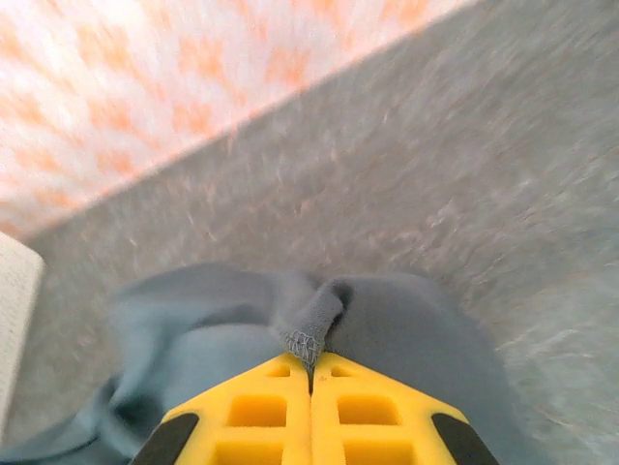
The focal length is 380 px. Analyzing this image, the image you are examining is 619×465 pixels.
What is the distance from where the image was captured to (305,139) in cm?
42.7

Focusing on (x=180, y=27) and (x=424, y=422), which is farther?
(x=180, y=27)

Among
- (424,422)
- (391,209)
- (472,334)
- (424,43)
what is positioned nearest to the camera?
(424,422)

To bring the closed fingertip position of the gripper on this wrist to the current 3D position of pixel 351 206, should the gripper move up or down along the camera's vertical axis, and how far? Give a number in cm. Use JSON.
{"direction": "up", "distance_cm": 5.7}

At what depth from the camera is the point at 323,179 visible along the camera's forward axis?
1.302 feet

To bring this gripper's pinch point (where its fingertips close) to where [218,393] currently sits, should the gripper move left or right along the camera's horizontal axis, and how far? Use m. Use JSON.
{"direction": "left", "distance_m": 0.018}

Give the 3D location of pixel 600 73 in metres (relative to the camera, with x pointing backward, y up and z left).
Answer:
(-0.305, 0.127, -0.233)

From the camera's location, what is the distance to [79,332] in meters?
0.50

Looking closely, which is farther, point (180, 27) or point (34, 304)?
point (34, 304)

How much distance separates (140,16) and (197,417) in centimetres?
39.9

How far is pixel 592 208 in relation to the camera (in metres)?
0.28

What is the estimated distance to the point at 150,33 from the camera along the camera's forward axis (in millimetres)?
370

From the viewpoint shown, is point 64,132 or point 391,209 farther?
point 64,132

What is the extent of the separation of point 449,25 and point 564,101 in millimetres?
146

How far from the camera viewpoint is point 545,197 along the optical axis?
11.55 inches

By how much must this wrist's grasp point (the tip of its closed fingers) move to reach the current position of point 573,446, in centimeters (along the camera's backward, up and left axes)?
(-14.6, -10.3, -16.5)

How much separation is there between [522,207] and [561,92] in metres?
0.11

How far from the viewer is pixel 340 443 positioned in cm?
5.7

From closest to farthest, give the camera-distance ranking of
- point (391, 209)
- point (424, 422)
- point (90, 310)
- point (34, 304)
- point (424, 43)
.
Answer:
1. point (424, 422)
2. point (391, 209)
3. point (424, 43)
4. point (90, 310)
5. point (34, 304)

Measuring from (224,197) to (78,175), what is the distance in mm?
251

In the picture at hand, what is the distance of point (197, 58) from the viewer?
1.321ft

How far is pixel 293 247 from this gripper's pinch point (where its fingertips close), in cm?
29.4

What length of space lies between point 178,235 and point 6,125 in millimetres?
238

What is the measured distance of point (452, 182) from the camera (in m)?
0.33

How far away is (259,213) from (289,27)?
0.20 meters

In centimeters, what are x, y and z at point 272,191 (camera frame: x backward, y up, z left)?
(-42.4, 4.2, 4.6)

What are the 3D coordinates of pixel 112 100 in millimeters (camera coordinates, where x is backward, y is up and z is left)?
(-433, 149, 232)
